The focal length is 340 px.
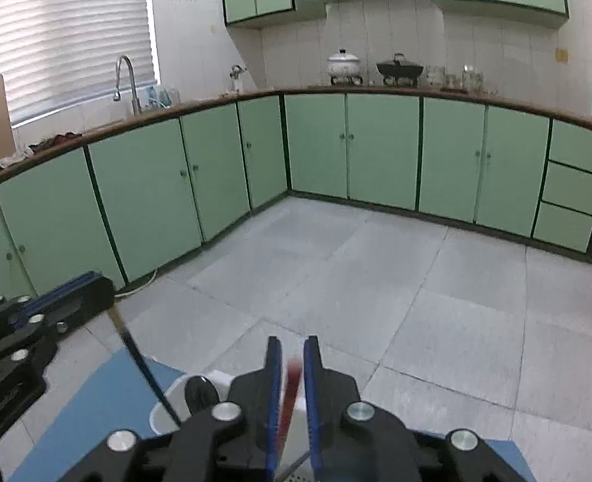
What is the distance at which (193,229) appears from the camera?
169.7cm

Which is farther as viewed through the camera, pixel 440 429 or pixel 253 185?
pixel 253 185

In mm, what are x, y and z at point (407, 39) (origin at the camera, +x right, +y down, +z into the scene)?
(765, -1407, 1923)

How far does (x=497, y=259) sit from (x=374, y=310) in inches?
31.31

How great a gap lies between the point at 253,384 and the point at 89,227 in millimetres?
1429

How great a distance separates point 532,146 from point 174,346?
1.921 metres

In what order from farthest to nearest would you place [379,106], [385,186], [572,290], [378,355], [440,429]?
[385,186] > [379,106] > [572,290] > [378,355] > [440,429]

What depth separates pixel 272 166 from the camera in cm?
219.0

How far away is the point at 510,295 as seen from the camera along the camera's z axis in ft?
4.119

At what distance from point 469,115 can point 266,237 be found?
4.317ft

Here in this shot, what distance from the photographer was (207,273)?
62.95 inches

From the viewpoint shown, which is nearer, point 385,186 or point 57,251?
point 57,251

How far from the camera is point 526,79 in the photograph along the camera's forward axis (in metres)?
1.588

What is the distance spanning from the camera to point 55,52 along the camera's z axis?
4.114ft

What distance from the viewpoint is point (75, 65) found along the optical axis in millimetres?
1382

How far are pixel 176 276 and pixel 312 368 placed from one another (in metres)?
1.620

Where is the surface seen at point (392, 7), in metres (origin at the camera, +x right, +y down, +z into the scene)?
(0.673, -1.647, 1.858)

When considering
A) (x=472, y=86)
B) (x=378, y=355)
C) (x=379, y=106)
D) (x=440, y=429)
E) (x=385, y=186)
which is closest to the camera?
(x=440, y=429)

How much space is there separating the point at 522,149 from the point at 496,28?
91.2 centimetres

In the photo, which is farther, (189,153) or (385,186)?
(385,186)

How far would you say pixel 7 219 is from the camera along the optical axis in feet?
2.962

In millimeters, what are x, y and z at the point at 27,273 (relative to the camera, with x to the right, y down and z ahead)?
(-1063, 105, 1004)

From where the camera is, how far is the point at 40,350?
0.098 m
